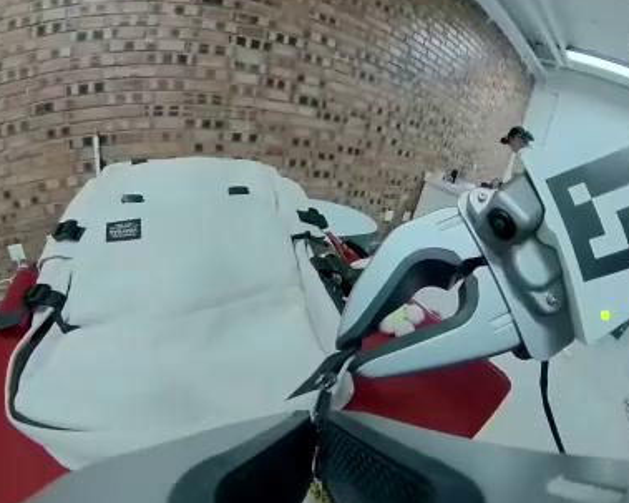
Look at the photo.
Tell me the distance between the camera and the spot at pixel 110,352.
a. 6.4 cm
b. 10.4 cm
c. 17.0 cm

c

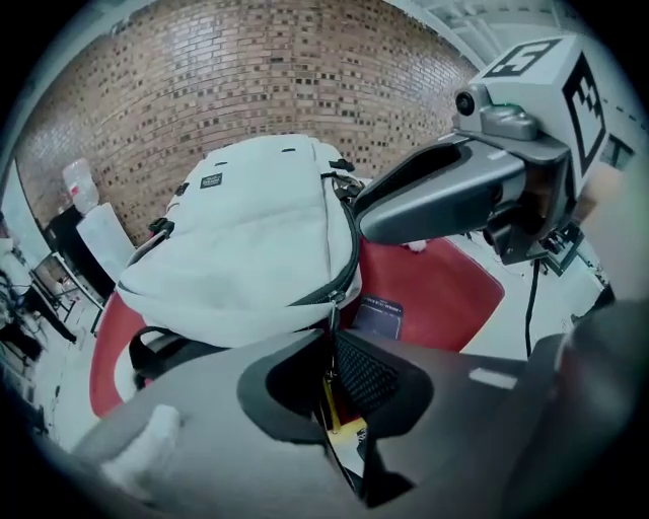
Tell me the distance between the camera and the spot at pixel 348,152.
a. 192.6 cm
b. 125.5 cm

b

